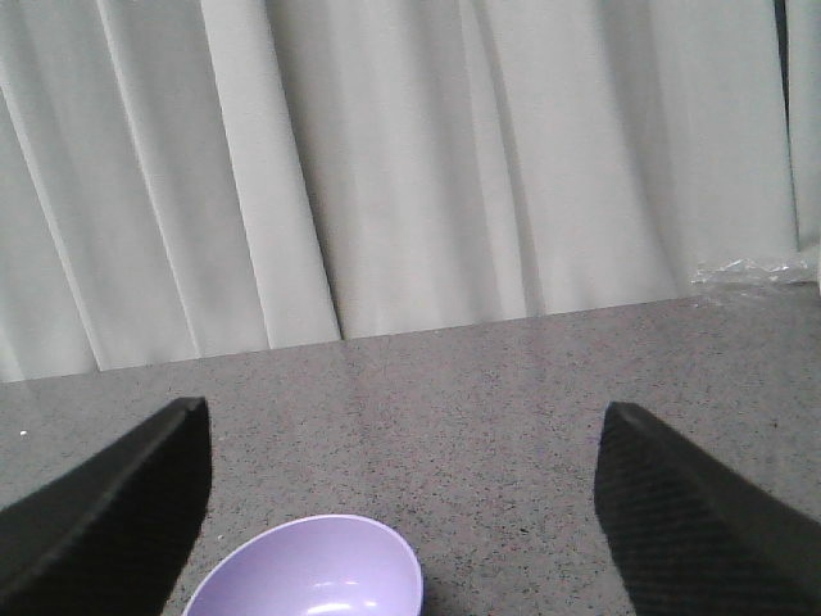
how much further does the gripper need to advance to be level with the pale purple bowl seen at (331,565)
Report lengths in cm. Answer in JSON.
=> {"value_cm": 21.3}
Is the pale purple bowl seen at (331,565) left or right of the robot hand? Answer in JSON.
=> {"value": "left"}
